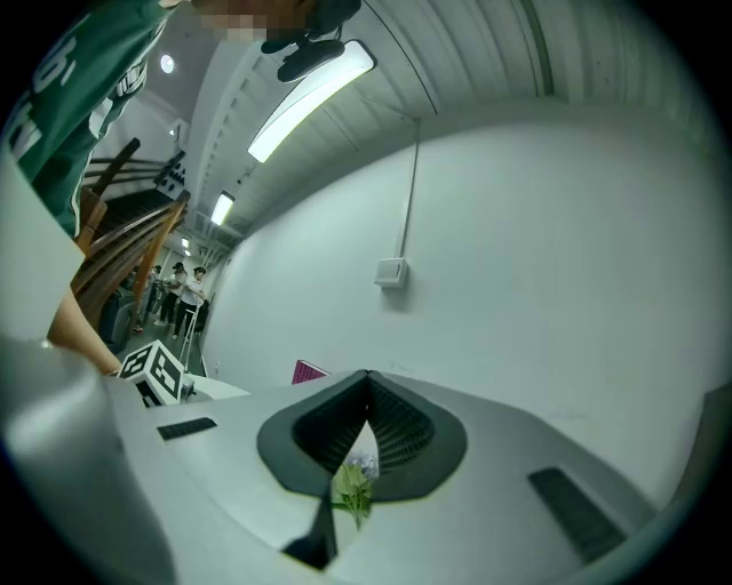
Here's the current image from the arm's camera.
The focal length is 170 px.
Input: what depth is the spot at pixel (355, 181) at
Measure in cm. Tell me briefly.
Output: Roughly 98.3 centimetres.
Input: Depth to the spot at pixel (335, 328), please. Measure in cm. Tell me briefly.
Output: It's 60.5 centimetres away.
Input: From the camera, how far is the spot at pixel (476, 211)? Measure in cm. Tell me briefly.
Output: About 45.2 centimetres.
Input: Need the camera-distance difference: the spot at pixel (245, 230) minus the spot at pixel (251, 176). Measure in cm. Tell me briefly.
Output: Approximately 119.2 centimetres.
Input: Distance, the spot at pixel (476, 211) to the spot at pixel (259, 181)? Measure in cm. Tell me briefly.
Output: The distance is about 241.5 centimetres.
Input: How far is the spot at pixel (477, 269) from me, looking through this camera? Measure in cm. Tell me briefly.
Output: The camera is 39.9 centimetres from the spot at pixel (477, 269).
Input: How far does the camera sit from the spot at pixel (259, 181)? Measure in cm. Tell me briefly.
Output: 174.3 centimetres or so.
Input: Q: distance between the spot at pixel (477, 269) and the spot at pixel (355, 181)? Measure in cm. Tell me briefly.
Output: About 93.5 centimetres.
